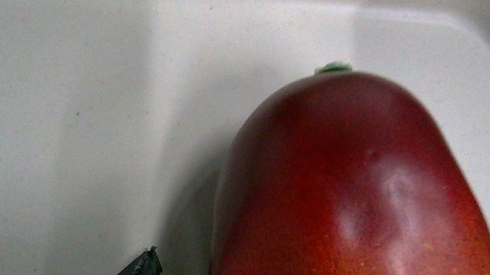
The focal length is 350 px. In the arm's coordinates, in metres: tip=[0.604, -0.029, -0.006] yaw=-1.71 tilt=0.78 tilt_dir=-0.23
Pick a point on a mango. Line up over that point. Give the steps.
Mango: at (365, 250)
Where the gripper would land: (299, 258)
Offset right in the picture ~ 0.006 m
Offset up in the picture ~ 0.001 m
Picture right, in the arm's axes = (cos(yaw), sin(yaw)) = (cos(-1.71), sin(-1.71)) = (-0.139, -0.990)
Picture up, in the arm's axes = (-sin(yaw), cos(yaw)) = (0.990, -0.139)
Move = offset right * picture right + offset up * picture up = 0.006 * (-0.139, -0.990) + 0.001 * (0.990, -0.139) = (0.000, -0.006) m
New position = tip + move = (0.604, -0.029) + (0.000, -0.006) = (0.604, -0.035) m
Length of the move = sqrt(0.000**2 + (-0.006)**2) = 0.006 m
Lined up already (within 0.02 m)? 0.006 < 0.02, so yes
